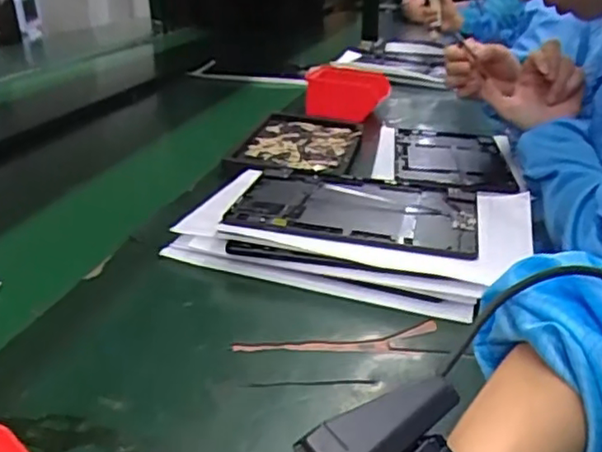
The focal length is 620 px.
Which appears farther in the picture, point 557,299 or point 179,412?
point 179,412

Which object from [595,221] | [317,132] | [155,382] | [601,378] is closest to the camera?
[601,378]

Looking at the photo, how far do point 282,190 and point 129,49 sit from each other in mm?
1343

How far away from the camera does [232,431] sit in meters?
0.382

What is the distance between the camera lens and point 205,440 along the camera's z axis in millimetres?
373

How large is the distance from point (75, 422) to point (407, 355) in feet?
0.772

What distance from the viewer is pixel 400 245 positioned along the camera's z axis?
54.8cm

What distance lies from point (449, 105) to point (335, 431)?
102.9 cm

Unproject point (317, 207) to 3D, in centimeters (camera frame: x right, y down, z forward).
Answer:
(1.7, -1.8, 60.6)

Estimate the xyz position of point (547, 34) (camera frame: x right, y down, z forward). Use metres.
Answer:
(0.523, -0.406, 1.304)

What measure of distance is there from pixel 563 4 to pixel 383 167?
323mm

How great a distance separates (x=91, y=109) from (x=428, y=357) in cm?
85.3

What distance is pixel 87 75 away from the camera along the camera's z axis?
2.199 m

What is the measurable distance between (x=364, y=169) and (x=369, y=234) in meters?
0.352

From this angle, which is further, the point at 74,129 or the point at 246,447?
the point at 74,129

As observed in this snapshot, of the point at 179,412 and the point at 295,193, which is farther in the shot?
the point at 295,193

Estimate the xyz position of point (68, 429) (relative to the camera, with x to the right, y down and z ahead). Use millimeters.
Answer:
(-141, 123, 374)

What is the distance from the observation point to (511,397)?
30.5cm

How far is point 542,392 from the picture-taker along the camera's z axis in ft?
0.997

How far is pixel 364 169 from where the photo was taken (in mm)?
905

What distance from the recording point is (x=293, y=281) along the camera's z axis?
1.791 feet

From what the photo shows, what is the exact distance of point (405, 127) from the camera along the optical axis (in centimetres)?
103.3

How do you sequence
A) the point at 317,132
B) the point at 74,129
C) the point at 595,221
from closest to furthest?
the point at 595,221, the point at 317,132, the point at 74,129
